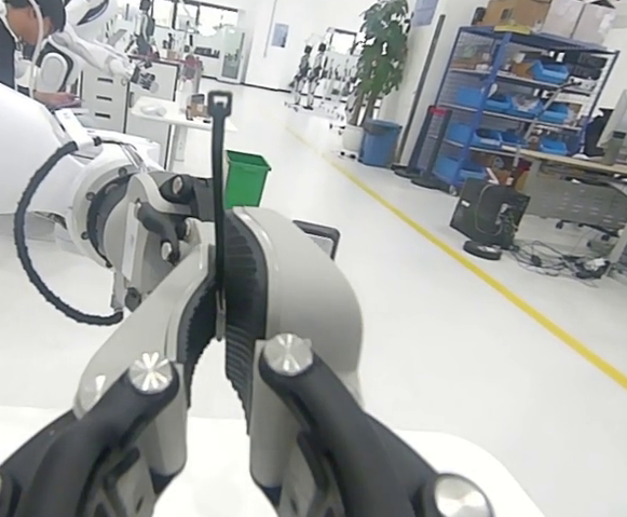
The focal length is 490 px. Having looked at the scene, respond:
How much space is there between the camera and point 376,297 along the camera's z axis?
255.0 centimetres

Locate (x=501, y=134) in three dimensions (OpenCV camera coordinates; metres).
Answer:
(1.645, -1.151, 4.793)

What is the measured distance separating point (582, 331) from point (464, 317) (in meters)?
0.65

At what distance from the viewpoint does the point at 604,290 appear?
360.0 centimetres

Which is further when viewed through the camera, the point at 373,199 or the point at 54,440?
the point at 373,199

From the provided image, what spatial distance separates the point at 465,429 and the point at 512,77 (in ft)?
12.48

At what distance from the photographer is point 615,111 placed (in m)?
3.87

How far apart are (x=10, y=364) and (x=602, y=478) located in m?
1.91

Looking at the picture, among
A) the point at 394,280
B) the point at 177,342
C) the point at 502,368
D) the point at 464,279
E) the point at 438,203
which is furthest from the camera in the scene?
the point at 438,203

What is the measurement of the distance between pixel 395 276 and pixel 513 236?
1589 millimetres

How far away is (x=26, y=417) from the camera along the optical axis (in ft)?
1.37

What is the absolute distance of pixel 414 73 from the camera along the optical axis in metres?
5.02

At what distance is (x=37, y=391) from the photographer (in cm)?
133.1

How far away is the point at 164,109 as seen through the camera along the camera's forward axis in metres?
2.51

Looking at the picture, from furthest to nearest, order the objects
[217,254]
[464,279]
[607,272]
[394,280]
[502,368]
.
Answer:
[607,272], [464,279], [394,280], [502,368], [217,254]

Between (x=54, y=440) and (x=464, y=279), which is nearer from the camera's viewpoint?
(x=54, y=440)

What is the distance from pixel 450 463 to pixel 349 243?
8.605 feet

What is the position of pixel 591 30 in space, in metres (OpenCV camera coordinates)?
(2.300, -1.969, 4.625)

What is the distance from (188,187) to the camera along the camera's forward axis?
22.8cm

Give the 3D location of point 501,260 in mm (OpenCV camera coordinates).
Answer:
(1240, 4, 3656)

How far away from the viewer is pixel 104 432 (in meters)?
0.07

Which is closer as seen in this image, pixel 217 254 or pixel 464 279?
pixel 217 254

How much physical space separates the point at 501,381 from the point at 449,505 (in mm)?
2222
